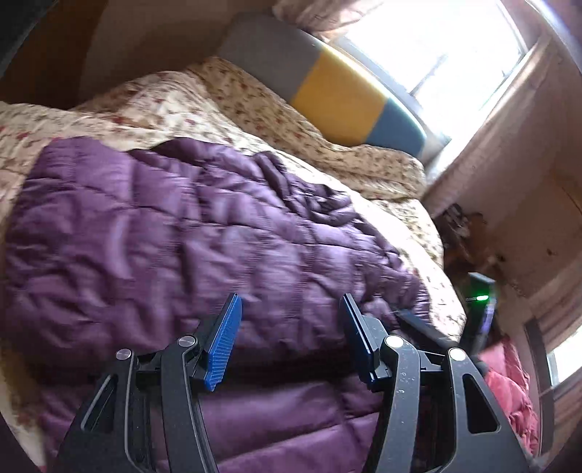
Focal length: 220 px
Please report the distance between the lens and the large purple quilted puffer jacket at (175, 233).
Answer:
Somewhere near 0.155 m.
what is distance between the large purple quilted puffer jacket at (175, 233) and the floral cover at (153, 98)
Answer:
~0.430 m
Is the floral cover at (153, 98) nearer to the point the photo was taken from than pixel (112, 303)? (Y/N)
Answer:
N
How much farther than pixel (377, 330) is pixel (289, 83) from the camera?
Answer:
0.615 m behind.
What's the depth to pixel (135, 310)?
Answer:
0.108 m.
